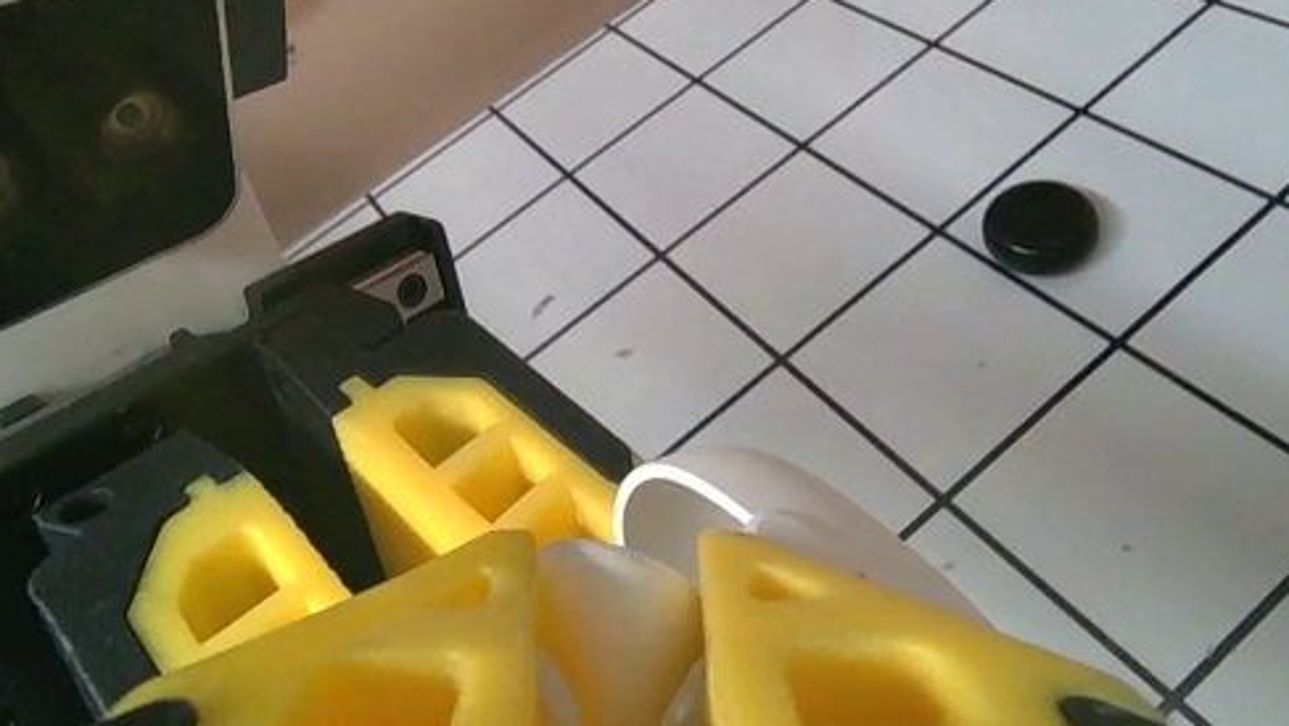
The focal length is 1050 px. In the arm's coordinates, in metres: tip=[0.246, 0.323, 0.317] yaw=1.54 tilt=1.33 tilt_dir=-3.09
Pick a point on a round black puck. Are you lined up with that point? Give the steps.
Round black puck: pixel (1039, 223)
Going straight down, the gripper lands at: (624, 593)
Gap right in the picture ≈ 0.107 m
Gap up in the picture ≈ 0.297 m
Picture right, in the arm's axes = (cos(yaw), sin(yaw)) = (cos(1.54), sin(1.54)) = (0.031, 1.000)
Picture up, in the arm's axes = (-sin(yaw), cos(yaw)) = (-1.000, 0.031)
Move = gap right · picture right + gap up · picture up = 0.107 · (0.031, 1.000) + 0.297 · (-1.000, 0.031) = (-0.294, 0.116) m
Target = tip + move = (0.246, 0.323) + (-0.294, 0.116) = (-0.048, 0.439) m
Distance to move = √((-0.294)² + 0.116²) = 0.316 m
Lined up (within 0.02 m)? 0.316 ≥ 0.02, so no
